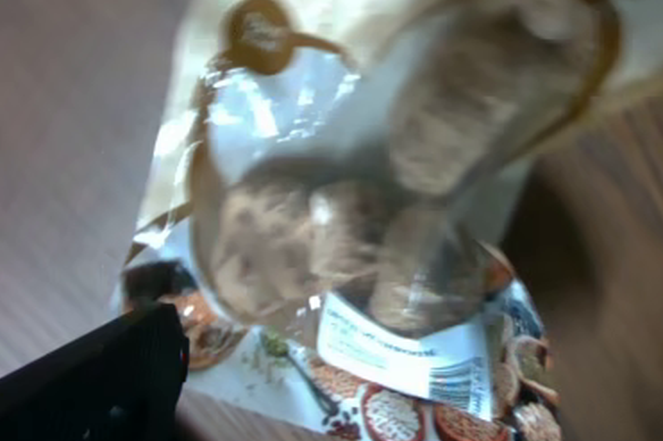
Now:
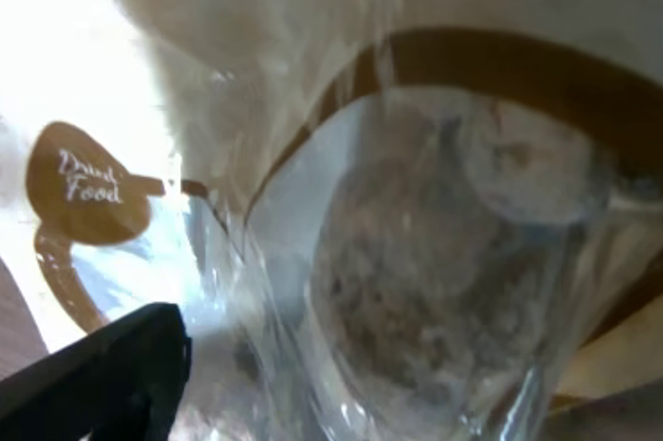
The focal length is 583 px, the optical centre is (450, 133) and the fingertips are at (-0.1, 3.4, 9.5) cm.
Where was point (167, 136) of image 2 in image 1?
[330, 13]
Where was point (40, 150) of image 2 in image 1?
[239, 9]
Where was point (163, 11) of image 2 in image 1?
out of view
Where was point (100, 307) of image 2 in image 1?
[214, 122]
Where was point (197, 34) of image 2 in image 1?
out of view
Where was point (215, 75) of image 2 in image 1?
out of view
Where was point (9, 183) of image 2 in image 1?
[209, 22]
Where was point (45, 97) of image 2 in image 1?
out of view
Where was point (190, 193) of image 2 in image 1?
[327, 50]
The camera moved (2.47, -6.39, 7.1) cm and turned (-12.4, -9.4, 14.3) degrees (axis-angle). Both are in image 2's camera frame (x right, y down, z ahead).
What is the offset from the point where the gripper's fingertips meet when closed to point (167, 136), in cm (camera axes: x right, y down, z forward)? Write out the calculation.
Match in image 1: (330, 13)
Lens distortion: small
With the camera's turn undone = (330, 13) rotated by (12.4, 9.4, -14.3) degrees = (379, -97)
Disparity in y = -97 − 136 = -233 px
Pixels from centre = -97 − 133 = -230 px
Depth = (focal length × move down − pixels from centre × move ahead) ÷ disparity = (583 × (-6.39) − (-230) × 7.1) ÷ (-233) = (-3725.37 − (-1633)) ÷ (-233) = -2092.37 ÷ (-233) = 9.0 cm
Right of the camera = (x − centre x) × depth ÷ focal length = (167 − 450) × 9.0 ÷ 583 = -4.4 cm
Down from the camera = (y − centre y) × depth ÷ focal length = (136 − 133) × 9.0 ÷ 583 = 0.0 cm
From the fingertips = (right, down, depth) − fingertips = (-4.4, 0.0, 9.0) − (-0.1, 3.4, 9.5) = (-4.3, -3.4, -0.5) cm
Would the fingertips close on that exact spot? no
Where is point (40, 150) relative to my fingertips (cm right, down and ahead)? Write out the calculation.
Match in image 1: (239, 9)
Lens distortion: small
With the camera's turn undone = (239, 9) rotated by (12.4, 9.4, -14.3) degrees = (292, -74)
Disparity in x = 292 − 40 = 252 px
Pixels from centre = 292 − 450 = -158 px
Depth = (focal length × move right − pixels from centre × move ahead) ÷ disparity = (583 × 2.47 − (-158) × 7.1) ÷ 252 = (1440.01 − (-1121.8)) ÷ 252 = 2561.81 ÷ 252 = 10.2 cm
Right of the camera = (x − centre x) × depth ÷ focal length = (40 − 450) × 10.2 ÷ 583 = -7.2 cm
Down from the camera = (y − centre y) × depth ÷ focal length = (150 − 133) × 10.2 ÷ 583 = 0.3 cm
From the fingertips = (right, down, depth) − fingertips = (-7.2, 0.3, 10.2) − (-0.1, 3.4, 9.5) = (-7.1, -3.1, 0.7) cm
Would the fingertips close on that exact spot? no
